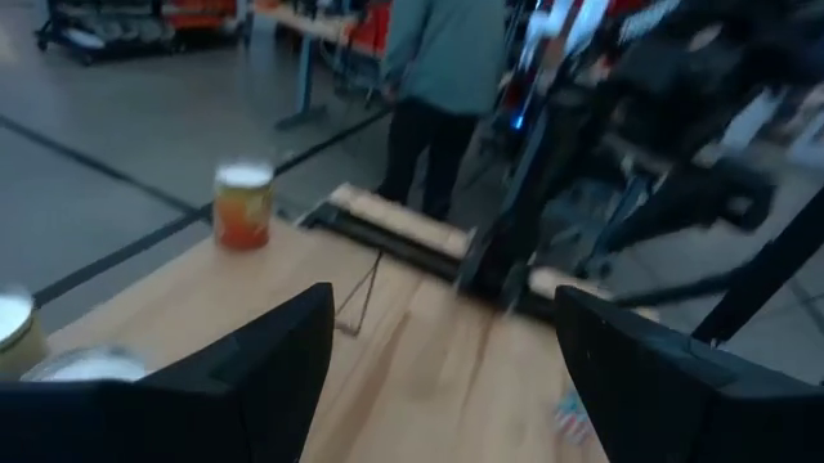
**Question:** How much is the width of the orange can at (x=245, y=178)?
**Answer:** 65 millimetres

